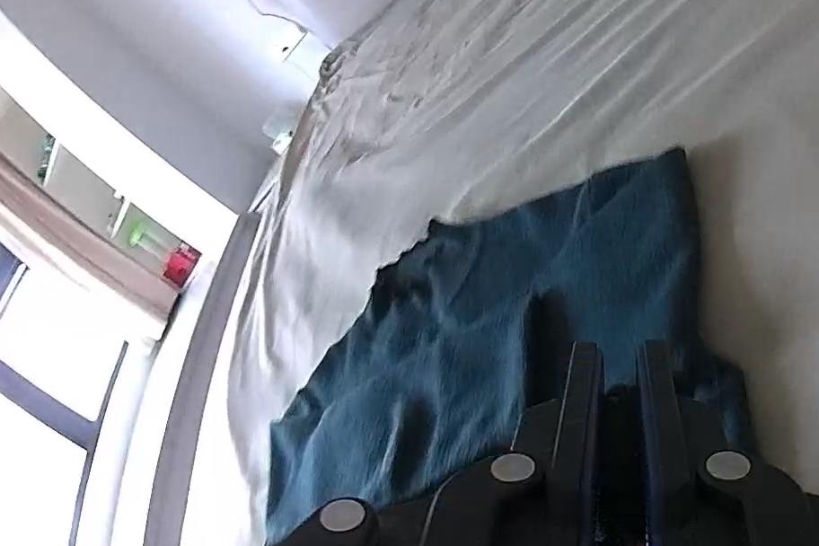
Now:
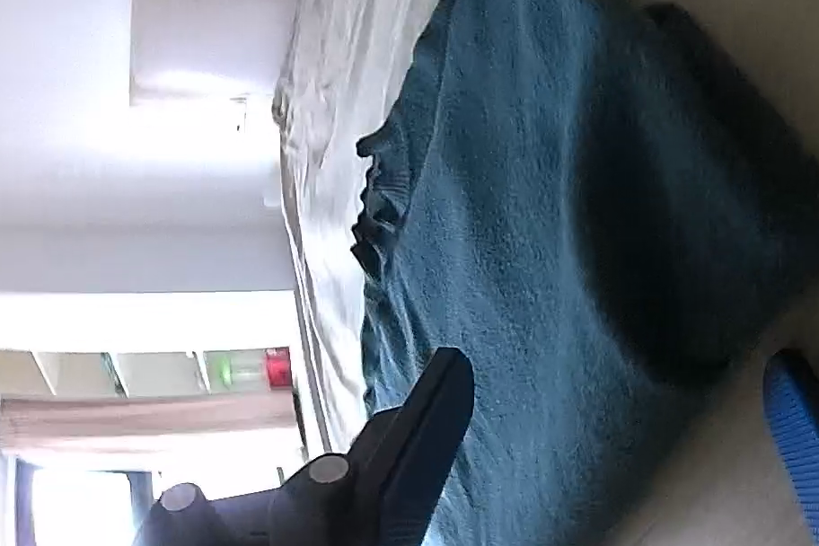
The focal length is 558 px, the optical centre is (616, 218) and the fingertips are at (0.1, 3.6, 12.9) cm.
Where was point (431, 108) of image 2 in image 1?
[517, 260]
